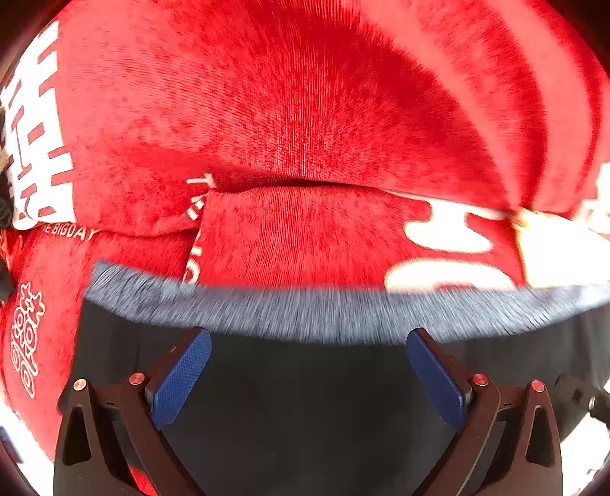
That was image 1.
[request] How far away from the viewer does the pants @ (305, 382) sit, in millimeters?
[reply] 138 mm
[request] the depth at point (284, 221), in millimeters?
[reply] 204 mm
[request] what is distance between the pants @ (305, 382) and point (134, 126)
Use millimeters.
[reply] 240 mm
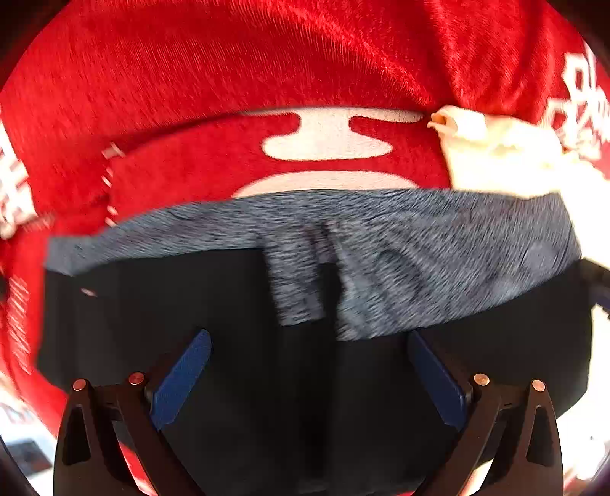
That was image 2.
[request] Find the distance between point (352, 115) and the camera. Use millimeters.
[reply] 175 mm
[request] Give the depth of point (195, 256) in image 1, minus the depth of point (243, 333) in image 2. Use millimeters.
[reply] 85 mm
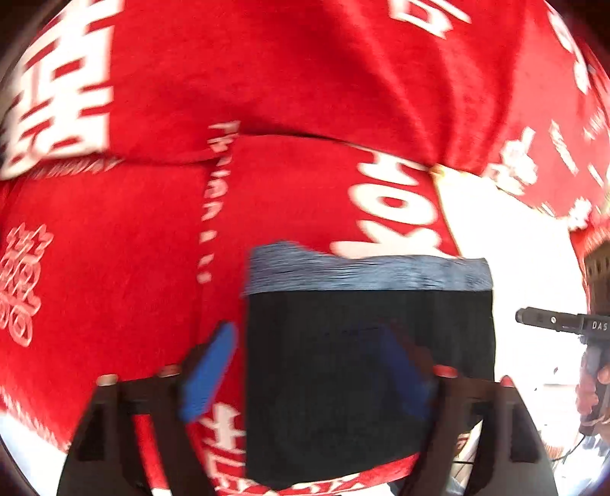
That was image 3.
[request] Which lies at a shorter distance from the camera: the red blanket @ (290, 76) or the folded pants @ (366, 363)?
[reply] The folded pants
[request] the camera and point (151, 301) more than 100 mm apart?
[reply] Yes
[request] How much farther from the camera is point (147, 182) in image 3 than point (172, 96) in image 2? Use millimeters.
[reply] 109 mm
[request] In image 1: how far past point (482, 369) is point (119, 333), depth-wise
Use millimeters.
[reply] 36 mm
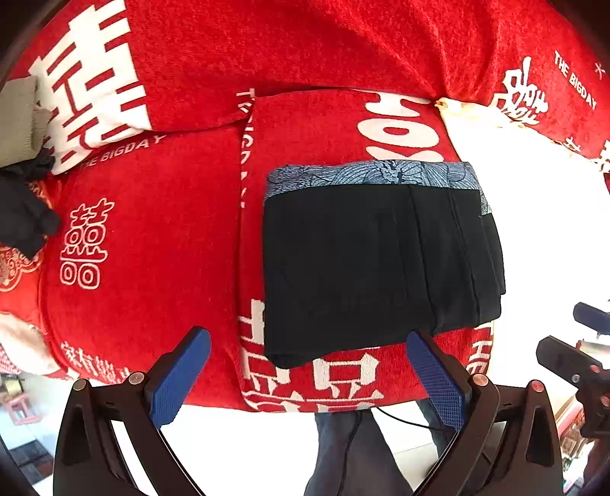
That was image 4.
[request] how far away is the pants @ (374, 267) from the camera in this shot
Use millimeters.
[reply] 210 mm
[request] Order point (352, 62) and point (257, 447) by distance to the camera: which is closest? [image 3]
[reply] Point (257, 447)
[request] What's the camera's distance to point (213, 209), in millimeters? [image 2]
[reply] 143 mm
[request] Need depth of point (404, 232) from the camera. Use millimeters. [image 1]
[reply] 194 mm
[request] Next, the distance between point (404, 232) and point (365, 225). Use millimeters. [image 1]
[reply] 37 mm
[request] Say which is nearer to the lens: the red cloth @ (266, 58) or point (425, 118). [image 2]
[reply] The red cloth @ (266, 58)
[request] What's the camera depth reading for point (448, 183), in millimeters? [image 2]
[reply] 159 mm
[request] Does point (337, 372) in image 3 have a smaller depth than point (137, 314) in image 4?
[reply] Yes
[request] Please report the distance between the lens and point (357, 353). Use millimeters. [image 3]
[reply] 163 mm
